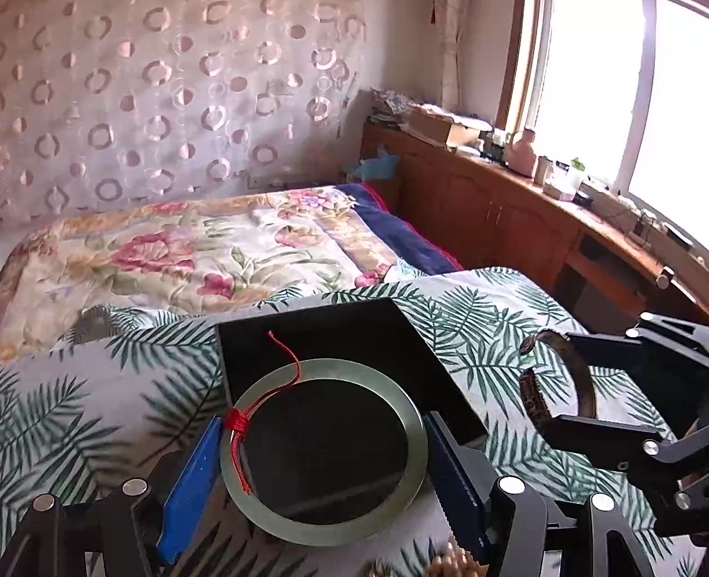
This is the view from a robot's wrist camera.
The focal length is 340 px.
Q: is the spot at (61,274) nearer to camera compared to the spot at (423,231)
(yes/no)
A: yes
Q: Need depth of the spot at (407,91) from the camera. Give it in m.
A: ~2.10 m
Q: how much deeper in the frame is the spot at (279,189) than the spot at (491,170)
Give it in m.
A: ~0.67 m
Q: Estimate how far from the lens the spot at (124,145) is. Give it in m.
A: ~1.43 m
